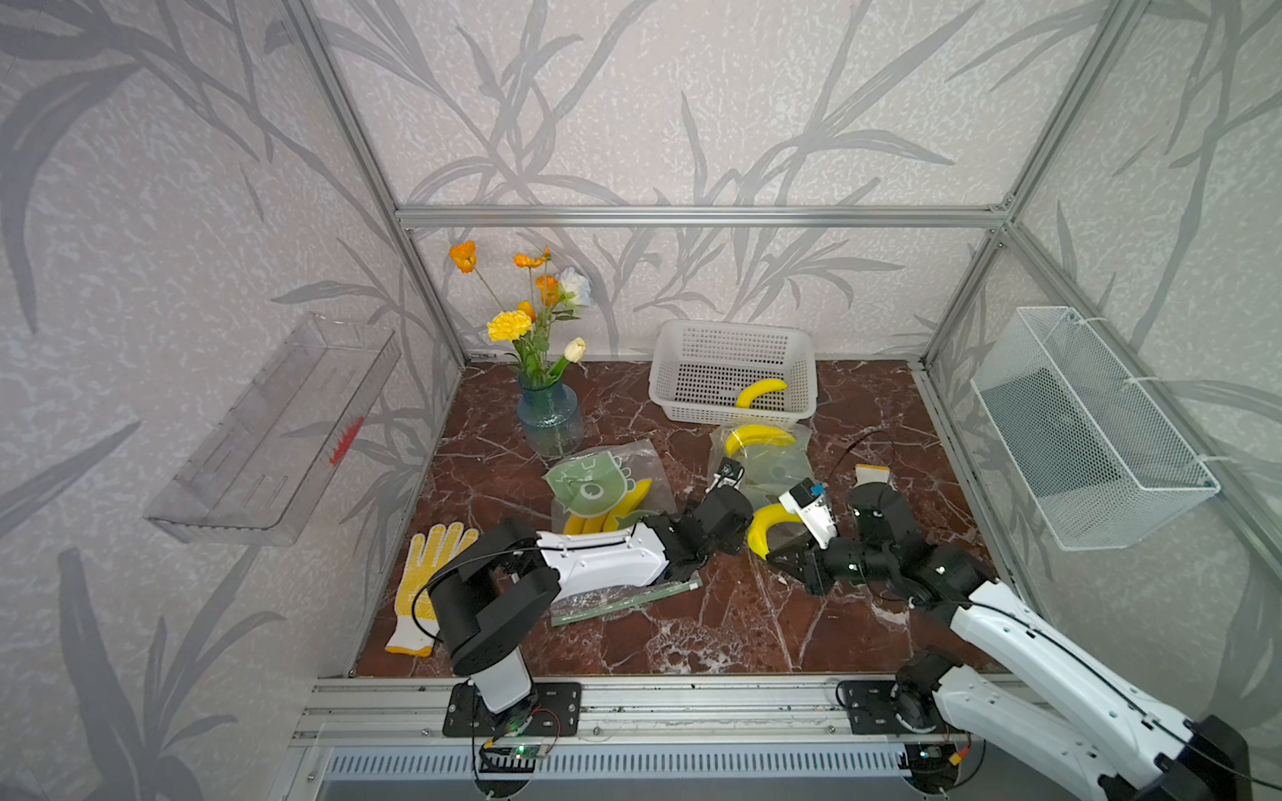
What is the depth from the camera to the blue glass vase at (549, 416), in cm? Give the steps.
Physical size ≈ 12.1 cm
Edges: (518, 416), (580, 416)
Apparent size = 580 − 518 = 62 px
Focal length ≈ 490 px
Distance from the camera = focal length × physical size / apparent size = 490 × 12.1 / 62 = 95.6 cm
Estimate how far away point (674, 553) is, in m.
0.614
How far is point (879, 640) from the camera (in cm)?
81.8
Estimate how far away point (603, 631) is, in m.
0.828
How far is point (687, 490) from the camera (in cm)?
99.1
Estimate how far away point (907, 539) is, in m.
0.593
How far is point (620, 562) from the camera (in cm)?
55.0
